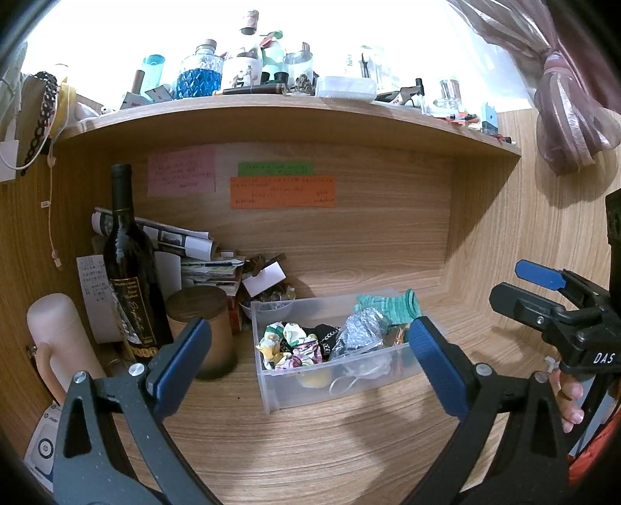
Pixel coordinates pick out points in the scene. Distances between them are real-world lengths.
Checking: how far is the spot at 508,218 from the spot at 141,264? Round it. roughly 61 centimetres
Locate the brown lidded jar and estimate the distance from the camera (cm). 221,344, 28 centimetres
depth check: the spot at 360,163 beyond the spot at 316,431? Yes.
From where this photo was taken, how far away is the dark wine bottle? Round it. Close to 21 centimetres.
